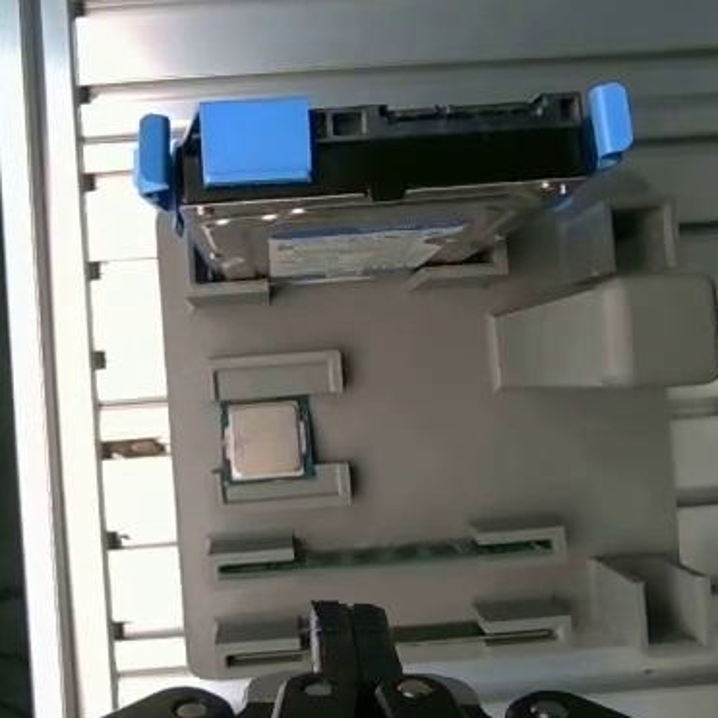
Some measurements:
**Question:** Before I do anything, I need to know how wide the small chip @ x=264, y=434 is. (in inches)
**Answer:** 1.4

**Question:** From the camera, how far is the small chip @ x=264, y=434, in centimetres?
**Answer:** 32.2

